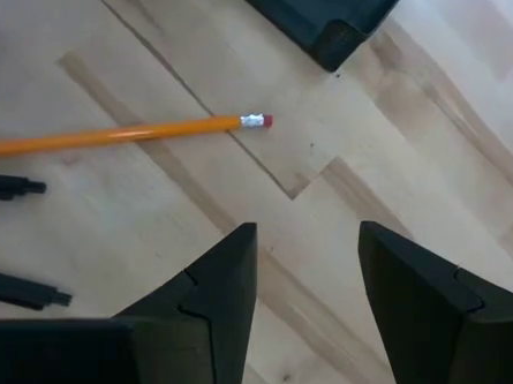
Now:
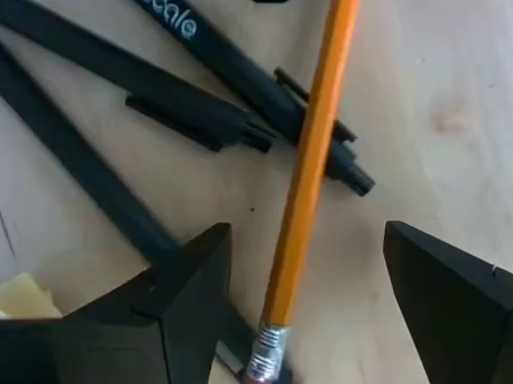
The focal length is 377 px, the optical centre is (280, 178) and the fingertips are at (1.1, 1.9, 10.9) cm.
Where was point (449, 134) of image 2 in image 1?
[74, 165]
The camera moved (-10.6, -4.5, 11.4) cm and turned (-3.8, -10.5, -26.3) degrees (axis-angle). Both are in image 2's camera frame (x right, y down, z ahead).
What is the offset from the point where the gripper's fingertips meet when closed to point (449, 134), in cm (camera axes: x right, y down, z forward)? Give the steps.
Match in image 1: (74, 165)
Lens distortion: small
Corrected for the turn = (74, 165) rotated by (3.8, 10.5, 26.3) degrees = (183, 73)
Disparity in x = 183 - 449 = -266 px
Pixels from centre = 183 - 280 = -97 px
Depth = (focal length * move right - pixels from centre * move ahead) / disparity = (377 * (-10.6) - (-97) * 11.4) / (-266) = (-3996.2 - (-1105.8)) / (-266) = -2890.4 / (-266) = 10.9 cm
Right of the camera = (x - centre x) * depth / focal length = (449 - 280) * 10.9 / 377 = 4.9 cm
Down from the camera = (y - centre y) * depth / focal length = (134 - 178) * 10.9 / 377 = -1.3 cm
From the fingertips = (right, down, depth) - fingertips = (4.9, -1.3, 10.9) - (1.1, 1.9, 10.9) = (3.8, -3.2, 0.0) cm
Between the fingers? no
